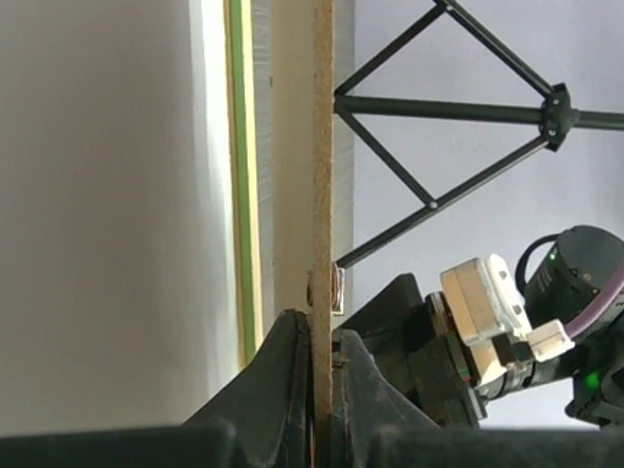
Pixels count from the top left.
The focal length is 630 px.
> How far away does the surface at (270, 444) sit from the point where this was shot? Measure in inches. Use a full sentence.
From where the picture was taken, the surface at (270, 444) is about 2.9in away.
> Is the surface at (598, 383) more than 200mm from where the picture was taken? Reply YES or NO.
YES
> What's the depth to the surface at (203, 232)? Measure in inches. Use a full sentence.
Seen from the camera, the surface at (203, 232) lies at a depth of 16.0in.
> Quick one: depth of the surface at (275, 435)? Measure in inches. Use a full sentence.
Seen from the camera, the surface at (275, 435) lies at a depth of 3.1in.
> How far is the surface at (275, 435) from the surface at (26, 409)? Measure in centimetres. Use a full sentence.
The direct distance between the surface at (275, 435) and the surface at (26, 409) works out to 21.6cm.
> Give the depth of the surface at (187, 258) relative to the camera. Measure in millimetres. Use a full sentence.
Relative to the camera, the surface at (187, 258) sits at a depth of 382mm.
